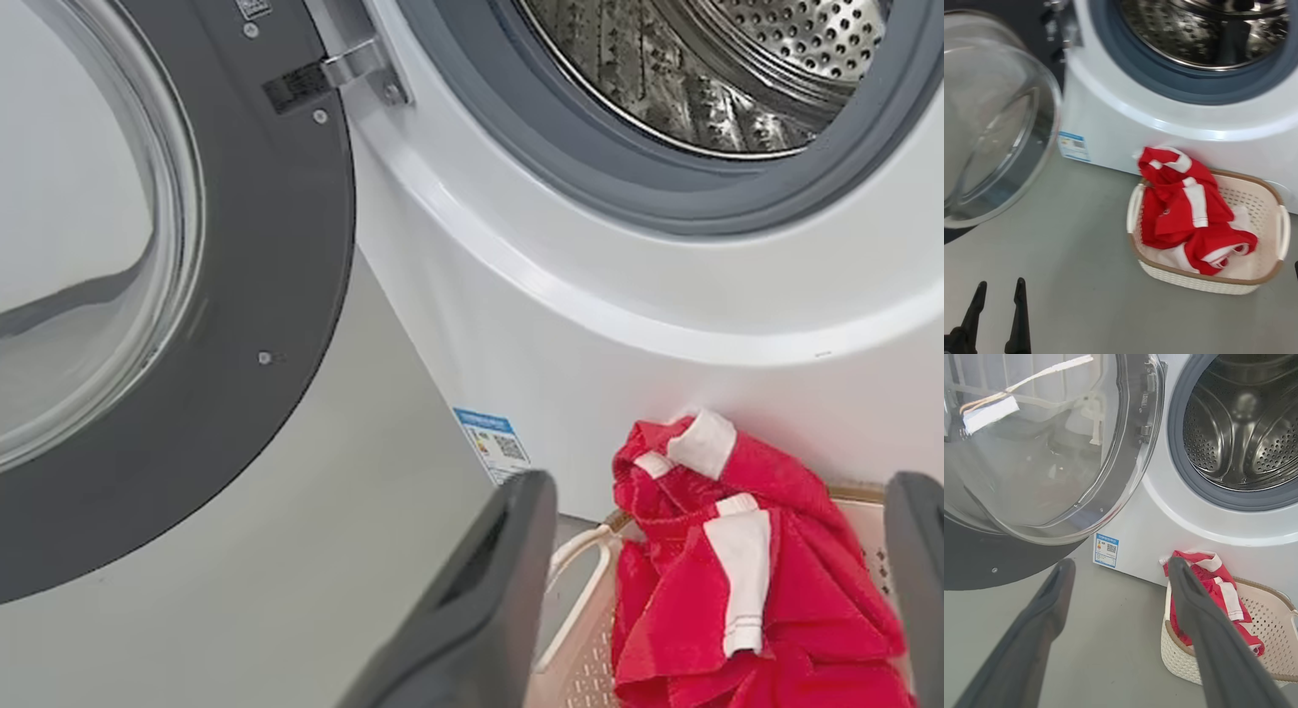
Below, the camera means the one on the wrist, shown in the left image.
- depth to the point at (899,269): 0.382 metres
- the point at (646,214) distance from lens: 0.475 metres
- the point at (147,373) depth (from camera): 0.522 metres
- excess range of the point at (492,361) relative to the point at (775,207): 0.239 metres
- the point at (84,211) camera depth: 0.496 metres
